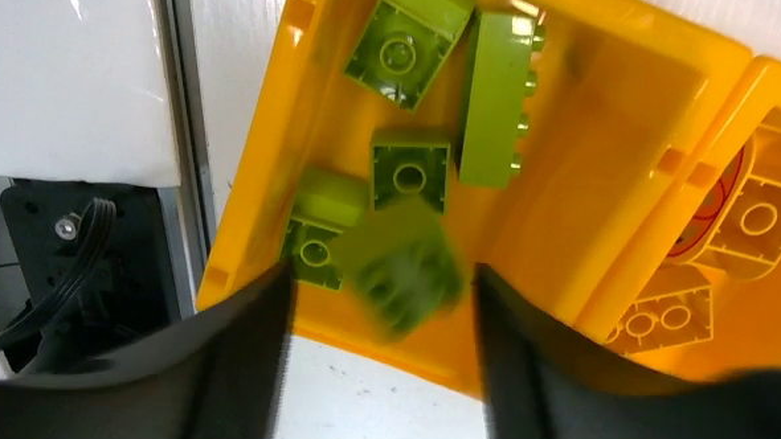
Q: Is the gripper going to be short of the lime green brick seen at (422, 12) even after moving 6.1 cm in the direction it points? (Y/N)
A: Y
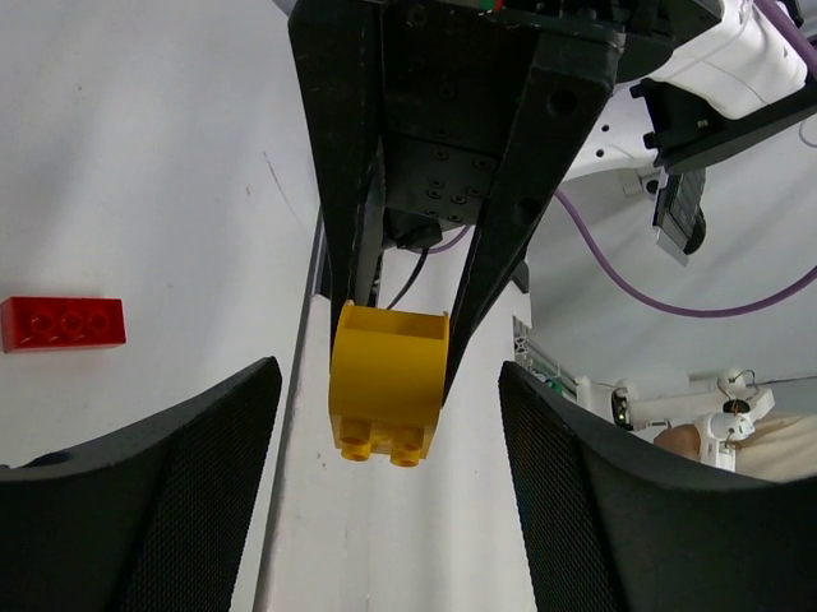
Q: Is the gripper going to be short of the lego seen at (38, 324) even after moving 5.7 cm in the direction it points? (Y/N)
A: Y
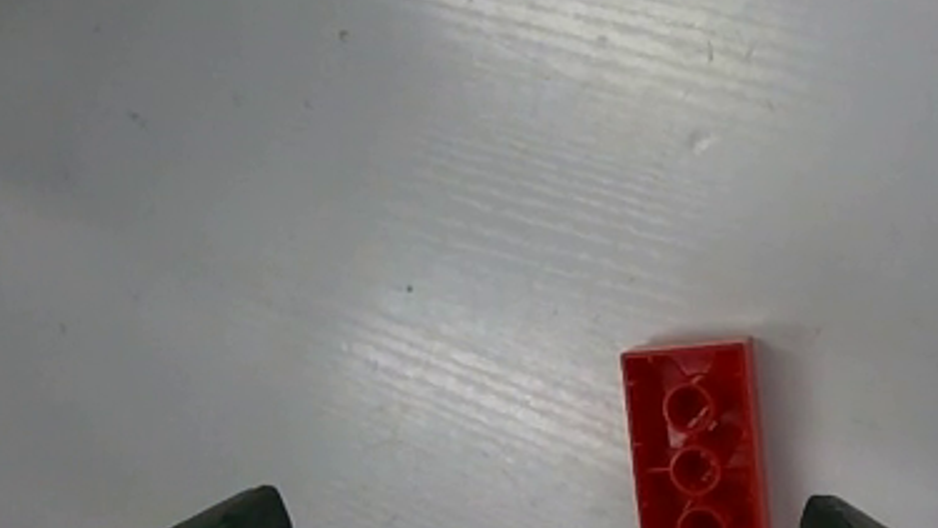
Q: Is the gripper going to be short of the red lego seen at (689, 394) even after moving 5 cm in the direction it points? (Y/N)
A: Y
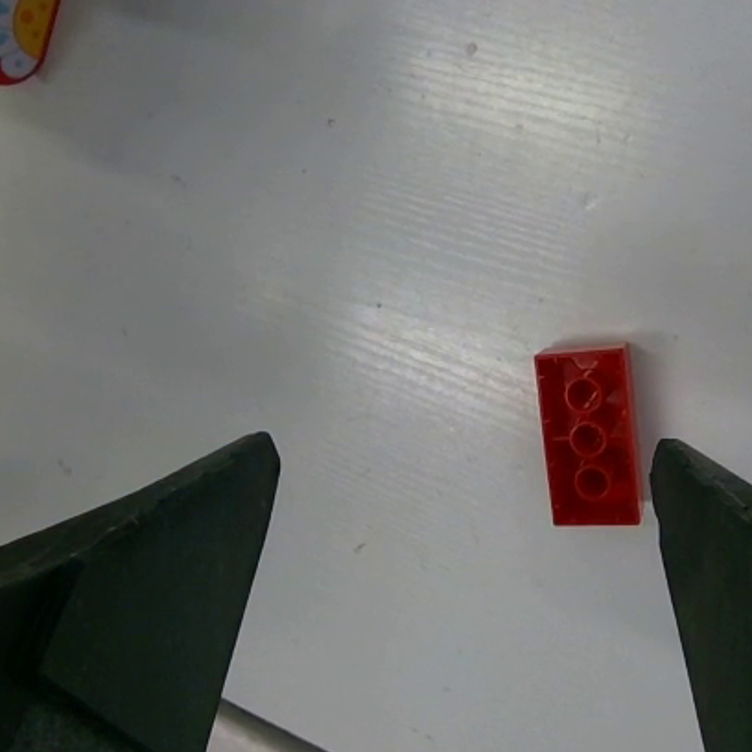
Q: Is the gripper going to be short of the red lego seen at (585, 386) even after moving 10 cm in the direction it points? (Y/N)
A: N
